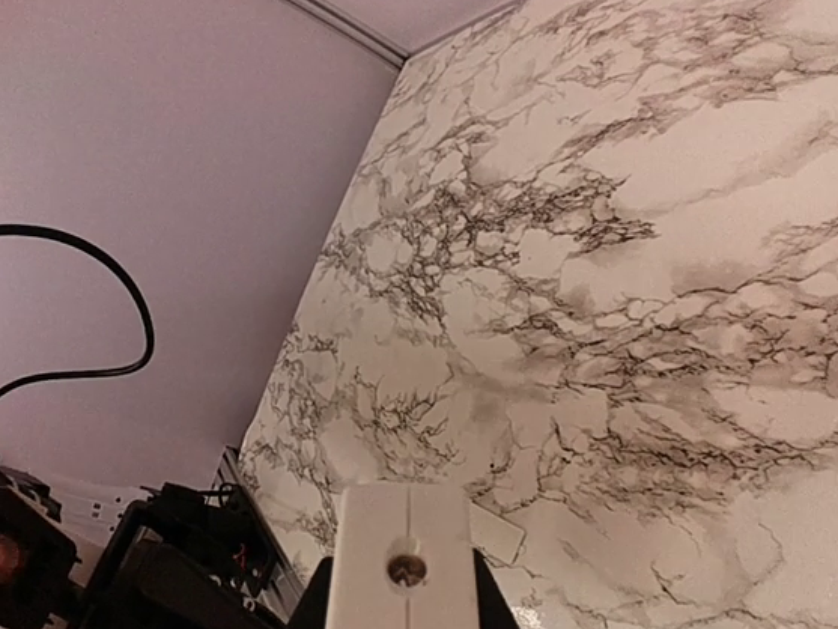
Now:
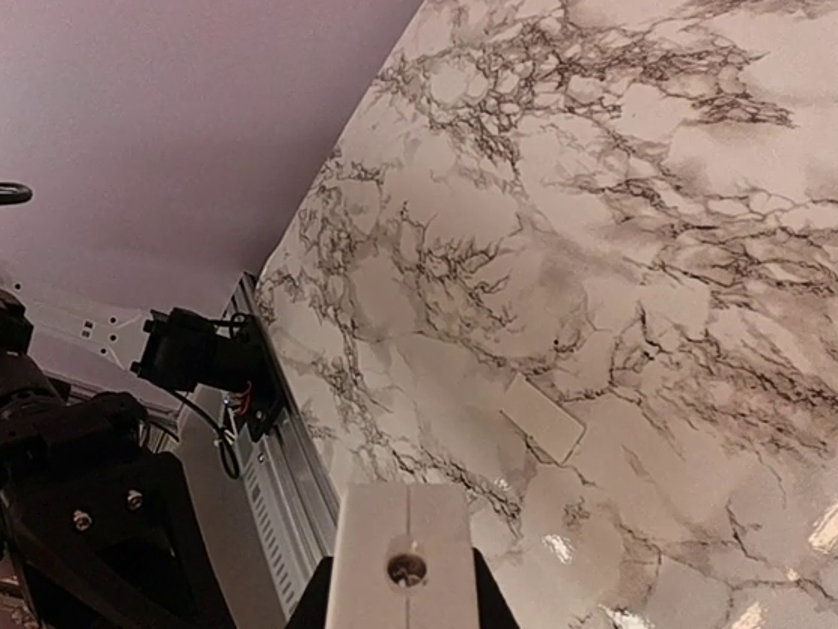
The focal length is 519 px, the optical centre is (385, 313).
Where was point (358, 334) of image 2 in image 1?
[333, 489]
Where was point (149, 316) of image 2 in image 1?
[148, 493]
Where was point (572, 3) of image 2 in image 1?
[472, 164]
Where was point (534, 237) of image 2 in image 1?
[463, 380]
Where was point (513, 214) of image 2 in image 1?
[445, 364]
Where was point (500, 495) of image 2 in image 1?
hidden
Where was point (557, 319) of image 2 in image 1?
[490, 446]
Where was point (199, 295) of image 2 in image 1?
[186, 471]
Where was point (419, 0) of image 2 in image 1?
[350, 174]
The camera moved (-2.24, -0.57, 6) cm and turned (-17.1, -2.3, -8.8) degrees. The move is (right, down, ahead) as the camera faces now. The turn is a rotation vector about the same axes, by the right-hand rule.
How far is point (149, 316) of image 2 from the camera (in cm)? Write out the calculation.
In image 1: (148, 493)
Lens distortion: too large to triangulate
Depth ~ 51.0 cm
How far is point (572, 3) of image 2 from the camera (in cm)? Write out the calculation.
In image 1: (472, 164)
Lens distortion: too large to triangulate
Depth ~ 37.4 cm
